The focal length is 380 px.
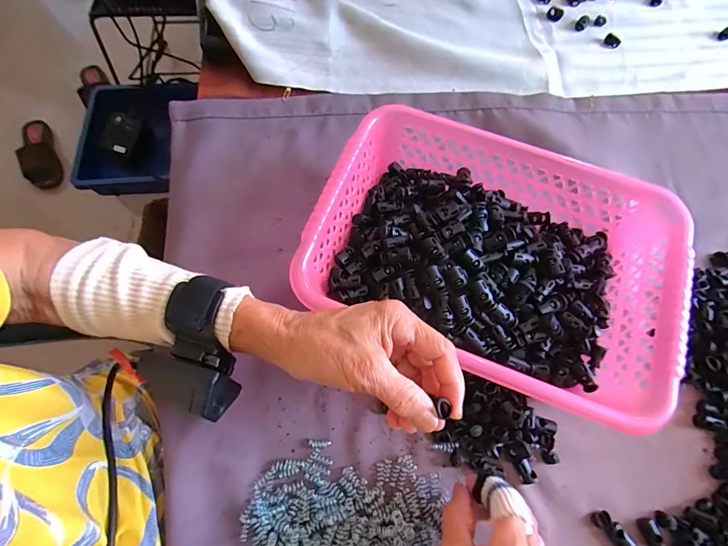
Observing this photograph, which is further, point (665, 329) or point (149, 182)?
point (149, 182)

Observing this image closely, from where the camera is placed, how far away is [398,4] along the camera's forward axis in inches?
21.23

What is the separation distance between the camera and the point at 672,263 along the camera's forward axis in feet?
1.07

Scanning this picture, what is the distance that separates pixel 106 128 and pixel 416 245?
2.580 feet

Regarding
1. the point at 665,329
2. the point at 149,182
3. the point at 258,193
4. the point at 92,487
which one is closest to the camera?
the point at 92,487

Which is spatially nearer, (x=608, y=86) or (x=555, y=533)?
(x=555, y=533)

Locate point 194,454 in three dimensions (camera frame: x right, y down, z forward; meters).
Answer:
(-0.143, 0.154, 0.320)

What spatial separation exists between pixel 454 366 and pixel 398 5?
53.5cm

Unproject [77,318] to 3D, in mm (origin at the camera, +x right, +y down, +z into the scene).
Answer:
(-209, 33, 276)

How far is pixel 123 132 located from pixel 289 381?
28.44 inches

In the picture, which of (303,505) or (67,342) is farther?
(67,342)

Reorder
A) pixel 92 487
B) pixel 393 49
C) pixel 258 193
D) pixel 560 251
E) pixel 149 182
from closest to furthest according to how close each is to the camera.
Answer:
pixel 92 487, pixel 560 251, pixel 258 193, pixel 393 49, pixel 149 182

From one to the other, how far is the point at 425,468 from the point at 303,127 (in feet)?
1.27

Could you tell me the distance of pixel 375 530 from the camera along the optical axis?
30.1 cm

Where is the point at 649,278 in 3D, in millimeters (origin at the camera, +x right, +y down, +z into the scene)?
(256, 5, 339)

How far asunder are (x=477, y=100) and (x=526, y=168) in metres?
0.14

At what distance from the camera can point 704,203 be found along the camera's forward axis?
43.3cm

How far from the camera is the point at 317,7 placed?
491 mm

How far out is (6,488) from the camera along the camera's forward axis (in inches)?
7.91

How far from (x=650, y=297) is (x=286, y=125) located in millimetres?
413

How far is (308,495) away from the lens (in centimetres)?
31.3

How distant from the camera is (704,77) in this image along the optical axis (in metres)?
0.49

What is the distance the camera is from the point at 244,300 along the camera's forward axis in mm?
253
